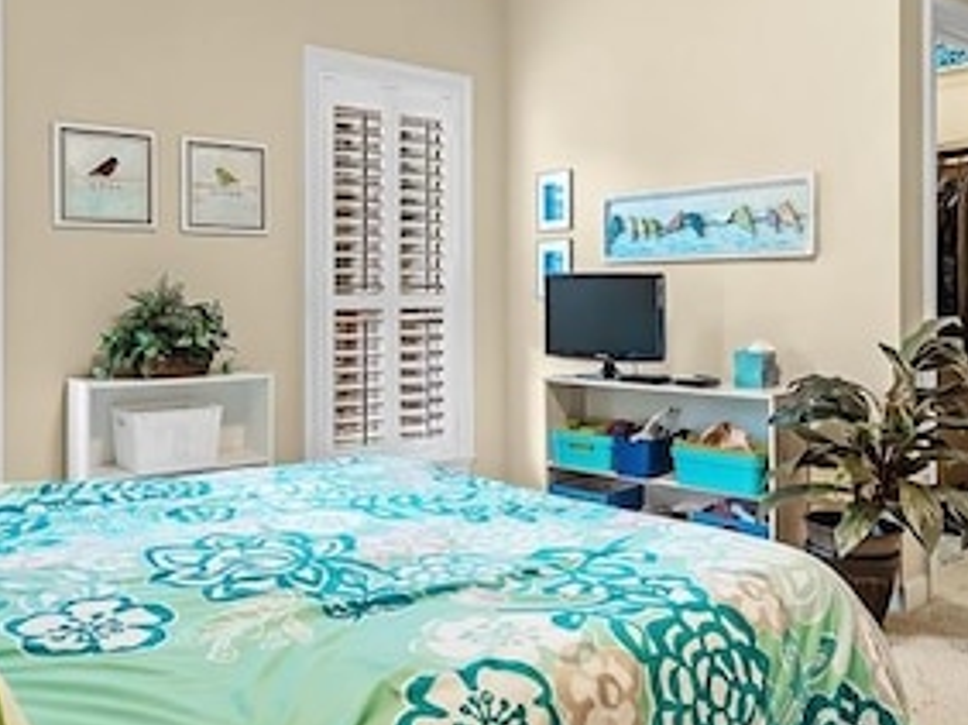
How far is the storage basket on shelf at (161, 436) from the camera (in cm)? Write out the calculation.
Edge pixels: (113, 444), (221, 437)
Physical size ≈ 39.5 cm
Apparent size = sqrt((221 - 113)^2 + (444 - 437)^2) = 108 px
Focal length ≈ 1020 px
Distance from the camera = focal length * physical size / apparent size = 1020 * 39.5 / 108 = 373.1 cm
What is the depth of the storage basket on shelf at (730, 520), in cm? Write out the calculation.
Edge pixels: (678, 514), (771, 532)
Physical size ≈ 36.6 cm
Apparent size = sqrt((771 - 678)^2 + (532 - 514)^2) = 95 px
Distance from the camera = focal length * physical size / apparent size = 1020 * 36.6 / 95 = 393.0 cm
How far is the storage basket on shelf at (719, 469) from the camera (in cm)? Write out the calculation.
Edge pixels: (673, 463), (766, 476)
Physical size ≈ 35.2 cm
Apparent size = sqrt((766 - 673)^2 + (476 - 463)^2) = 94 px
Distance from the camera = focal length * physical size / apparent size = 1020 * 35.2 / 94 = 382.0 cm
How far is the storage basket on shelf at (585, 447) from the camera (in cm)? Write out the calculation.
Edge pixels: (548, 449), (613, 449)
Physical size ≈ 28.0 cm
Apparent size = 613 - 548 = 65 px
Distance from the camera = focal length * physical size / apparent size = 1020 * 28.0 / 65 = 439.4 cm
